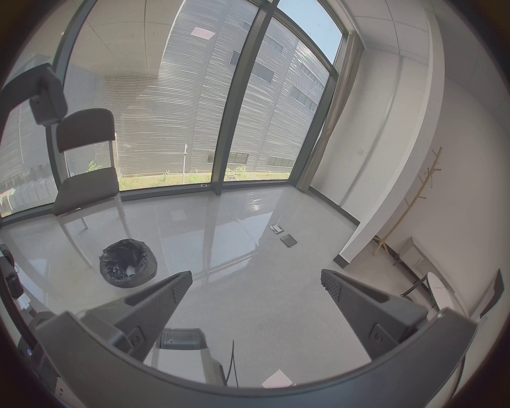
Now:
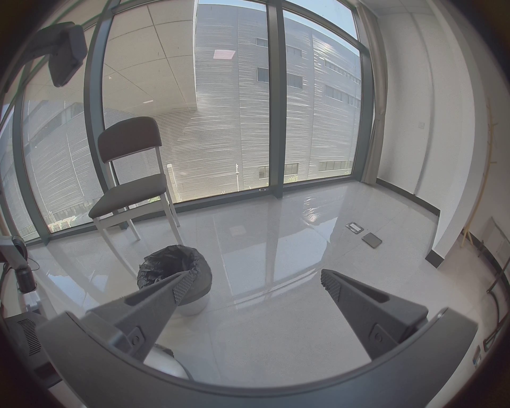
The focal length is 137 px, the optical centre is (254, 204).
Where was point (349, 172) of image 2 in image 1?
[287, 176]
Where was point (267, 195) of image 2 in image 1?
[207, 191]
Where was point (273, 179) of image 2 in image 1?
[215, 175]
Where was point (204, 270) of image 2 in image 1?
[151, 259]
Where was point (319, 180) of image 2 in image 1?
[258, 182]
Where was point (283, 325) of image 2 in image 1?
[210, 300]
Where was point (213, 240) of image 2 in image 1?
[156, 231]
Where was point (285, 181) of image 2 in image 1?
[228, 176]
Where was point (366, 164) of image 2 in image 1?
[303, 173]
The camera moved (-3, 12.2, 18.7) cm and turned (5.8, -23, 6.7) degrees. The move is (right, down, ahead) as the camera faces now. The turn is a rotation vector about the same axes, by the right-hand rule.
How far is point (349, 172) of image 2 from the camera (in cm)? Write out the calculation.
Match in image 1: (287, 176)
Lens distortion: too large to triangulate
Depth ≈ 188.4 cm
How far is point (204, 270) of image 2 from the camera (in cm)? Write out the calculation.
Match in image 1: (151, 259)
Lens distortion: too large to triangulate
Depth ≈ 43.3 cm
